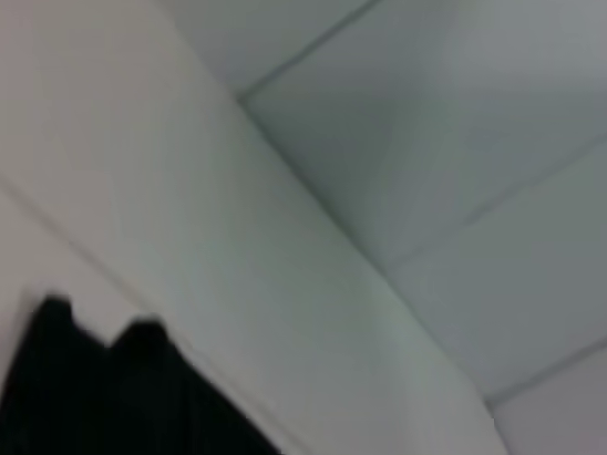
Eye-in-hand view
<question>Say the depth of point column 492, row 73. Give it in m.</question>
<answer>approx. 0.917 m</answer>
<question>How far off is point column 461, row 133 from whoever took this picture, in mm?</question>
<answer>approx. 954 mm</answer>
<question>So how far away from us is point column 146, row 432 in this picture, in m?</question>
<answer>approx. 0.300 m</answer>
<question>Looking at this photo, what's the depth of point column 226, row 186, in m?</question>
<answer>approx. 0.646 m</answer>
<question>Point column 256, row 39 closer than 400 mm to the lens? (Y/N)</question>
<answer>N</answer>
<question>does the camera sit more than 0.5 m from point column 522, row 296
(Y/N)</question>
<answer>Y</answer>
